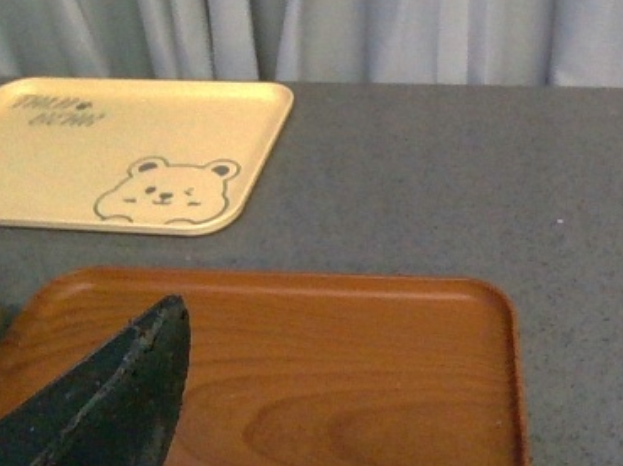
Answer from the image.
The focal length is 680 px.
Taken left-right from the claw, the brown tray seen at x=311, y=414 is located 63 millimetres left.
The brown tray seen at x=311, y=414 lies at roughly 364 millimetres from the camera.
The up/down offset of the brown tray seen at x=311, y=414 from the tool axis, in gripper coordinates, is 229 millimetres down.
